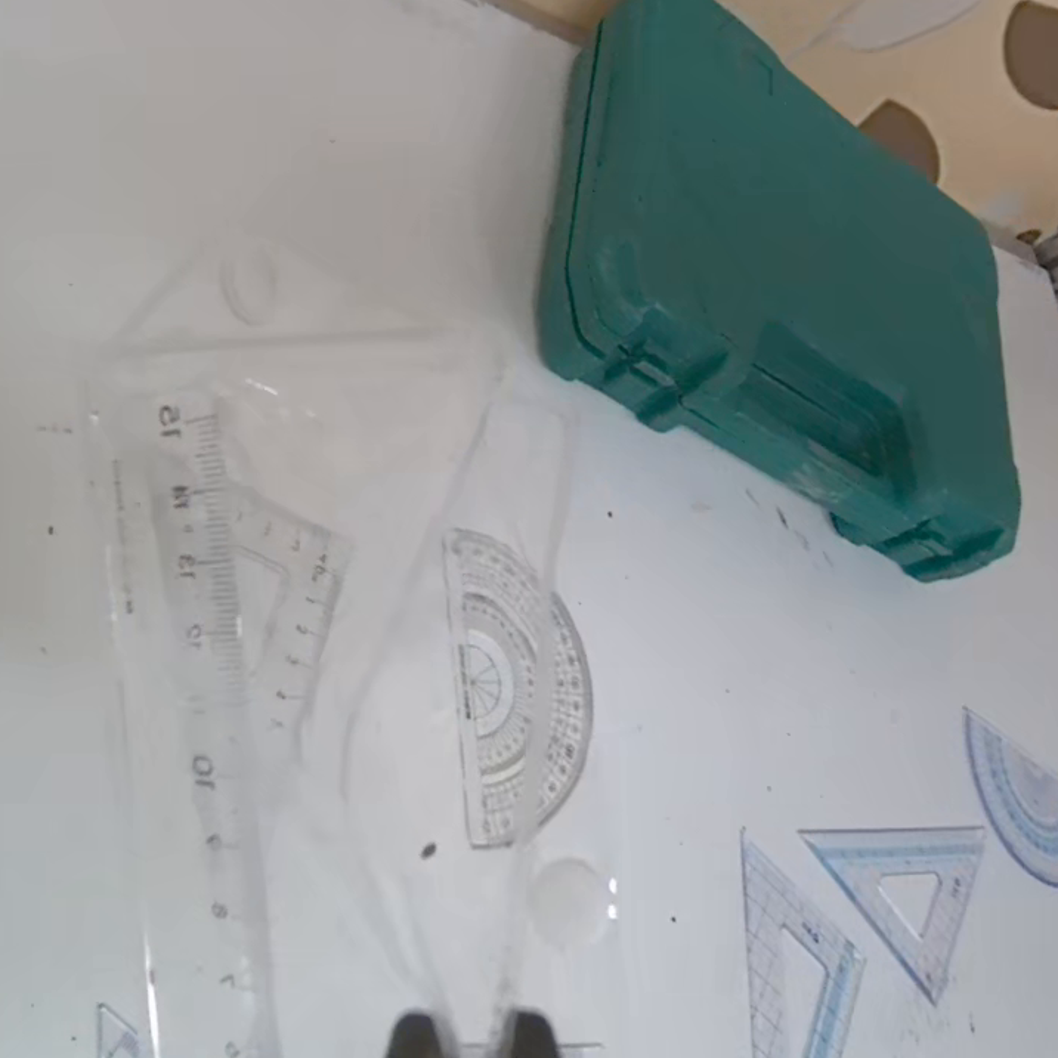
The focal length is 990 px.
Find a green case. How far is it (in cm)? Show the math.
Position in the image: (767, 290)
Endpoints: (568, 129), (1018, 509)
Size in pixels = sqrt((1018 - 568)**2 + (509 - 129)**2) = 589 px
Real size ~ 25.6 cm
Depth = focal length * real size / size in pixels = 990 * 25.6 / 589 = 43.0 cm
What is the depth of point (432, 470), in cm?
34.9
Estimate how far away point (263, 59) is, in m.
0.371
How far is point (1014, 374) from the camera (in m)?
0.610
